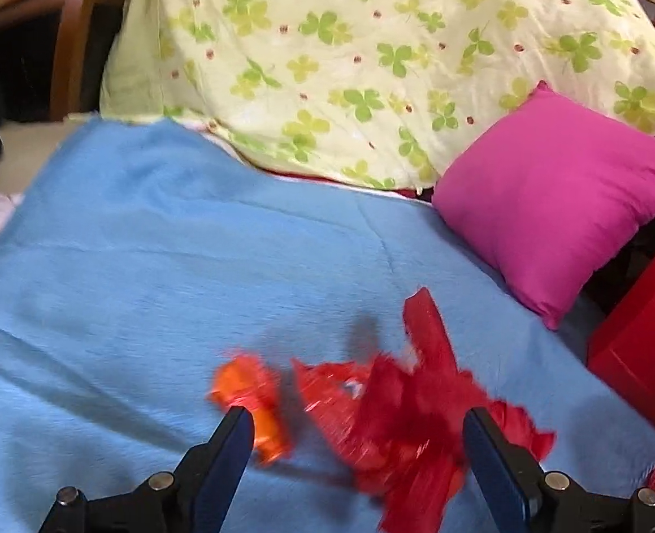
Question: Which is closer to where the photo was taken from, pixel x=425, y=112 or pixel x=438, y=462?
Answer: pixel x=438, y=462

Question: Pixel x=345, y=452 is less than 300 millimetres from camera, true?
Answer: yes

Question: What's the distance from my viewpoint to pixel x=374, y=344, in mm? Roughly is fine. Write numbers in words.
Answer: two hundred eighty-four millimetres

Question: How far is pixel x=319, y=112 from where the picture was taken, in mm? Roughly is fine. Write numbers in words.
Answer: seven hundred thirty-two millimetres

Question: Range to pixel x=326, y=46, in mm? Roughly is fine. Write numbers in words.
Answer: seven hundred thirty-three millimetres

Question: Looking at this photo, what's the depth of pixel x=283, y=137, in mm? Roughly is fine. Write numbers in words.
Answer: six hundred ninety millimetres

